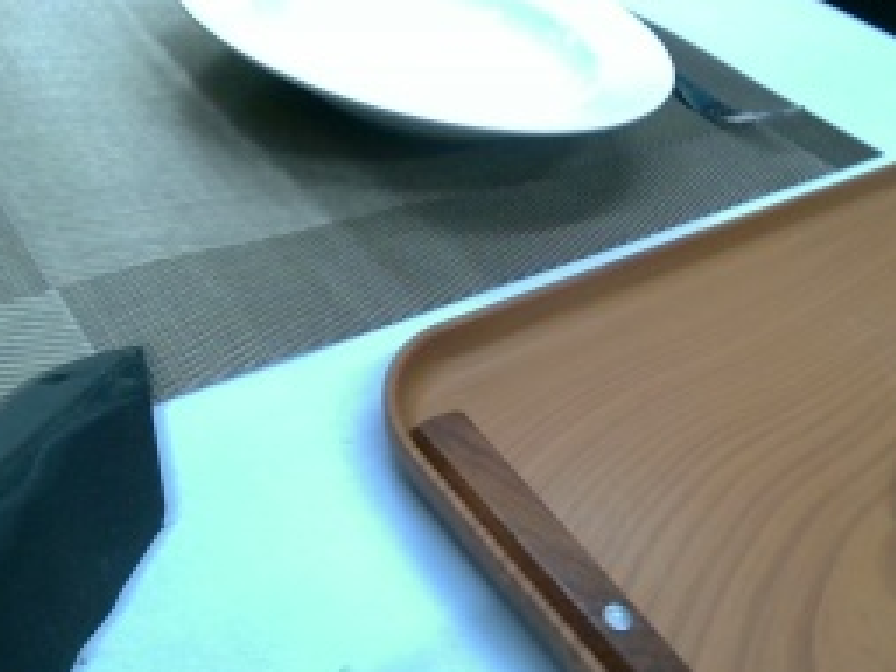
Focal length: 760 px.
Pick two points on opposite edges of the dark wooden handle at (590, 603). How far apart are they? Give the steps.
Physical size ~ 1.3 cm
Endpoints: (569, 622), (614, 583)
Size in pixels = sqrt((614 - 569)**2 + (622 - 583)**2) = 60 px
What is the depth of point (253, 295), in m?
0.22
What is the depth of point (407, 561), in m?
0.17
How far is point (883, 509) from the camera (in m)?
0.20
